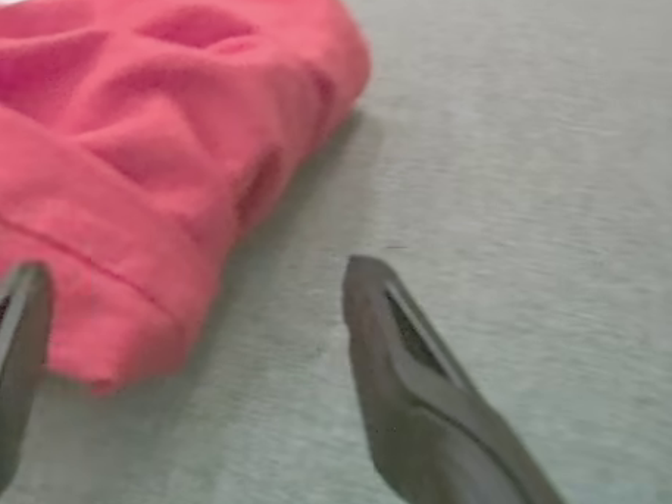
Judging by eye, the spot at pixel [152, 159] is 15.1 cm from the camera.
Judging by eye, the spot at pixel [324, 225] is 20.0 cm from the camera.
Judging by eye, the spot at pixel [196, 353] is 16.8 cm from the camera.
Judging by eye, the spot at pixel [624, 235] is 20.2 cm from the camera.
Judging by eye, the spot at pixel [497, 246] is 19.7 cm from the camera.
Judging by eye, the spot at pixel [410, 281] is 18.6 cm from the camera.
Along the camera's viewing axis, the spot at pixel [562, 62] is 27.2 cm out.
